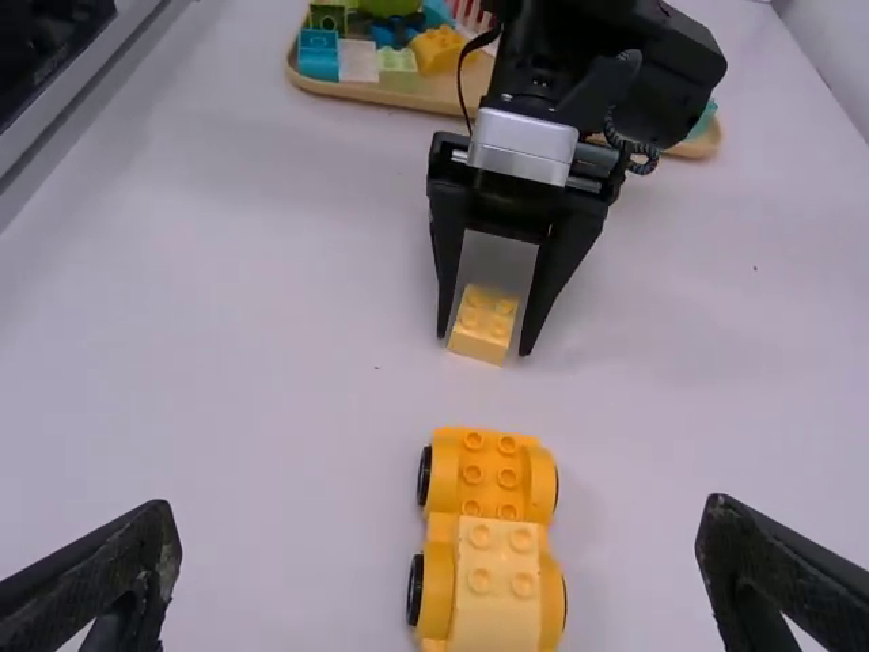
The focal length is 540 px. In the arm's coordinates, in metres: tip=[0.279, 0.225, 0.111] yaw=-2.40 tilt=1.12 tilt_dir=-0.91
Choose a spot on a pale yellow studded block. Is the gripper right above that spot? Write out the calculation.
Pale yellow studded block: at (481, 336)
Going straight down, the gripper lands at: (382, 645)
Offset right in the picture ≈ 0.043 m
Offset up in the picture ≈ 0.142 m
Picture right, in the arm's axes = (cos(yaw), sin(yaw)) = (cos(-2.40), sin(-2.40)) = (-0.737, -0.675)
Picture up, in the arm's axes = (-sin(yaw), cos(yaw)) = (0.675, -0.737)
Move = offset right × picture right + offset up × picture up = 0.043 × (-0.737, -0.675) + 0.142 × (0.675, -0.737) = (0.064, -0.134) m
Goal = tip + move = (0.279, 0.225) + (0.064, -0.134) = (0.343, 0.091) m
Length of the move = √(0.064² + (-0.134)²) = 0.148 m
Lined up (within 0.02 m)? 0.148 ≥ 0.02, so no
